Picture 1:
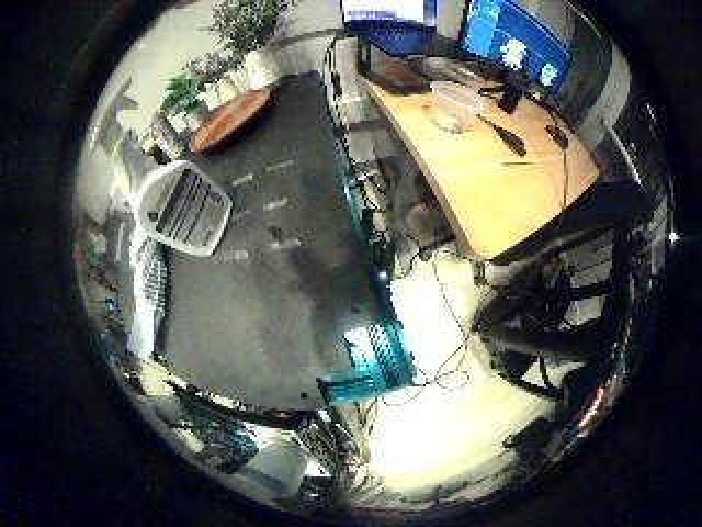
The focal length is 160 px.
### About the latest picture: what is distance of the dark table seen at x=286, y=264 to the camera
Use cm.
19.0cm

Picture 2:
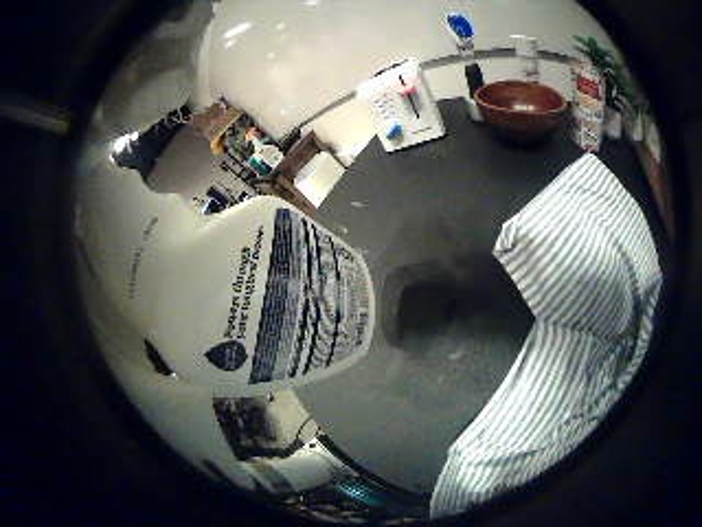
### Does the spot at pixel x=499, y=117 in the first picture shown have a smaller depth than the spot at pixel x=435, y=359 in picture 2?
no

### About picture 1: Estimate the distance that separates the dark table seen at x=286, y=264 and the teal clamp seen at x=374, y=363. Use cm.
16.0cm

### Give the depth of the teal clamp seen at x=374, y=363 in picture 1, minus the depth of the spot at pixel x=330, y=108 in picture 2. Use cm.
-69.6cm

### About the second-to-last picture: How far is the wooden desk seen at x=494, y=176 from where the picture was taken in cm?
27.5cm

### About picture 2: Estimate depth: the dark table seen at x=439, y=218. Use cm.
24.9cm

